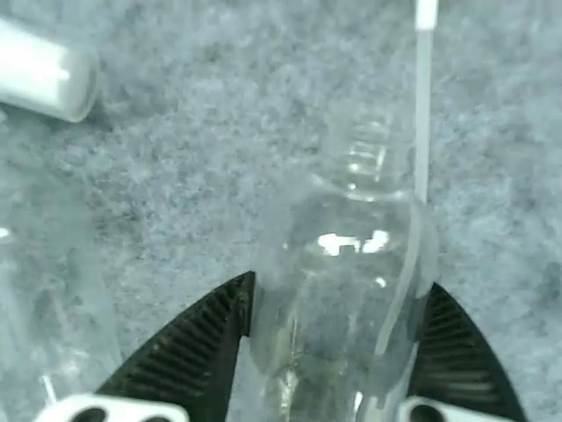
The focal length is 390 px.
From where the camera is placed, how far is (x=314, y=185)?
109 millimetres

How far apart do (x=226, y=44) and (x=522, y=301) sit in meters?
0.113

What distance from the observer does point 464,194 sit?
4.27 inches

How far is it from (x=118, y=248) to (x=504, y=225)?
112 mm

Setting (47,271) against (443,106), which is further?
(47,271)

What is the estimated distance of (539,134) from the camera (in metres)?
0.102

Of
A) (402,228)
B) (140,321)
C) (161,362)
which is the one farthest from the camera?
(140,321)

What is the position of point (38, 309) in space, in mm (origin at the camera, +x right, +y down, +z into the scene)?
(-82, 31, 128)

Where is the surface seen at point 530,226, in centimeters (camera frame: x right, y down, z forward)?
(6.7, 0.4, 11.2)

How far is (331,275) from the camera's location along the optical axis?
115 millimetres

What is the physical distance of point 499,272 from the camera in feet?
0.387

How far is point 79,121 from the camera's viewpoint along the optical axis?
0.104m

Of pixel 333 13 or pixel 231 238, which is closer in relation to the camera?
pixel 333 13

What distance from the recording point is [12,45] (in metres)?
0.083

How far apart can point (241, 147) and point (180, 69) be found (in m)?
0.024

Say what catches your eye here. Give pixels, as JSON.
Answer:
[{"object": "clear bottle", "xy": [351, 229]}]

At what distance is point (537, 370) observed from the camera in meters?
0.133

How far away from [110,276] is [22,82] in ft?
0.200
